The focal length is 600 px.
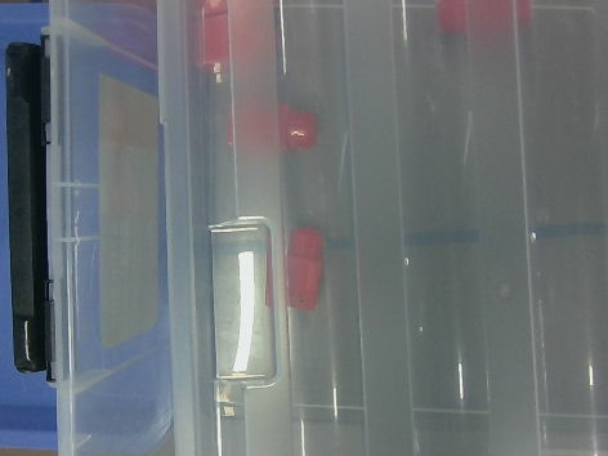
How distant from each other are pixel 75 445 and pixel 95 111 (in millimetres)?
171

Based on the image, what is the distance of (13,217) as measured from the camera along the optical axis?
316 mm

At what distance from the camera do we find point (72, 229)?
298mm

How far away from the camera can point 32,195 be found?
312 mm

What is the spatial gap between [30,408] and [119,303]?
197mm

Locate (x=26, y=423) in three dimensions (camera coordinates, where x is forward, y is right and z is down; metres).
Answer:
(0.457, -0.215, 0.151)

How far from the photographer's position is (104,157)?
1.057 ft

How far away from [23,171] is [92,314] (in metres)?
0.08

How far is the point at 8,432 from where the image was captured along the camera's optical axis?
451 mm

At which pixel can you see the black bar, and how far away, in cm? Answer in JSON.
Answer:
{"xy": [25, 206], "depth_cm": 31.3}

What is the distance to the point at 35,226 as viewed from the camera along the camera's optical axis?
0.31 meters

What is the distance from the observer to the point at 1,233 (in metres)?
0.47

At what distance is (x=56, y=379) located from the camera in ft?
0.99

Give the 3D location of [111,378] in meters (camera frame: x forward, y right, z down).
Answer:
(0.336, -0.109, 0.085)
